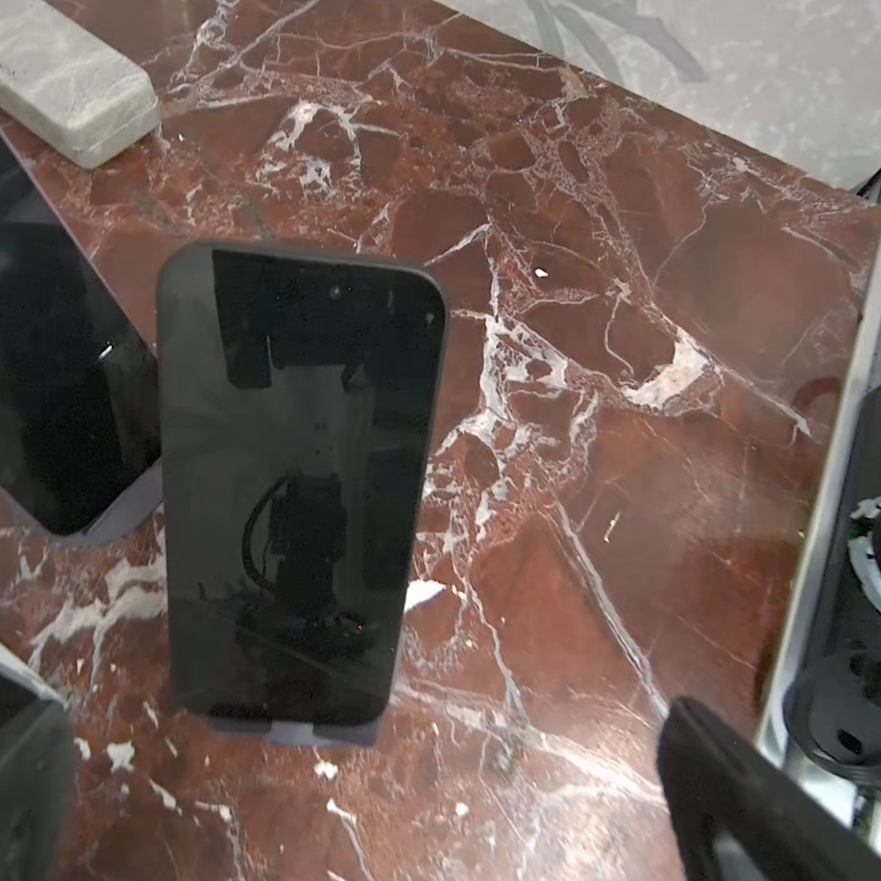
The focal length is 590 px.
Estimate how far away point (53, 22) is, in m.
0.390
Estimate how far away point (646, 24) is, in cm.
47.7
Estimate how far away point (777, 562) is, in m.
0.292
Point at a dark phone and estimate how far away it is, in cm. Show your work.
Location: (302, 341)
Edge pixels: (166, 478), (421, 493)
Apparent size = √((421 - 166)² + (493 - 478)²) = 255 px
Real size ≈ 7.0 cm
Depth = focal length · real size / apparent size = 590 · 7.0 / 255 = 16.2 cm
